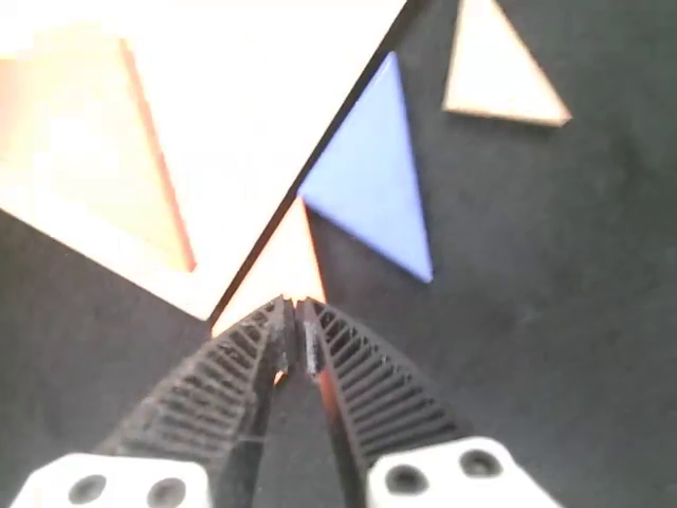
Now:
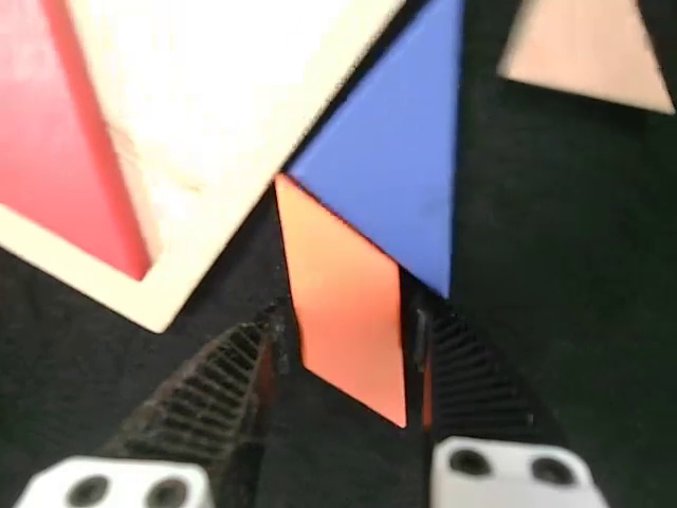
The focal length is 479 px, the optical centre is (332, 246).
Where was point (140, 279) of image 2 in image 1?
[191, 271]
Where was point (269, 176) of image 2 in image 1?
[288, 185]
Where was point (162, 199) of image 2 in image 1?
[208, 210]
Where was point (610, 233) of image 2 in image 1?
[539, 217]
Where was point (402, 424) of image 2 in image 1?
hidden
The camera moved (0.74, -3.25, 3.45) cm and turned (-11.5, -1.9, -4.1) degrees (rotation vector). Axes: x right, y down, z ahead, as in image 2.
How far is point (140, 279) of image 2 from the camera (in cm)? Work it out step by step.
Same point in image 1: (191, 271)
Lens distortion: small
Corrected for the turn = (191, 271) rotated by (11.5, 1.9, 4.1) degrees = (209, 165)
Disparity in y = 165 - 279 = -114 px
Pixels from centre = 165 - 246 = -81 px
Depth = (focal length * move down - pixels from centre * move ahead) / disparity = (479 * (-3.25) - (-81) * 3.45) / (-114) = (-1556.75 - (-279.45)) / (-114) = -1277.3 / (-114) = 11.2 cm
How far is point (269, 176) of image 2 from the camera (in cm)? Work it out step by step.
Same point in image 1: (288, 185)
Lens distortion: small
Corrected for the turn = (288, 185) rotated by (11.5, 1.9, 4.1) degrees = (311, 81)
Disparity in y = 81 - 176 = -95 px
Pixels from centre = 81 - 246 = -165 px
Depth = (focal length * move down - pixels from centre * move ahead) / disparity = (479 * (-3.25) - (-165) * 3.45) / (-95) = (-1556.75 - (-569.25)) / (-95) = -987.5 / (-95) = 10.4 cm
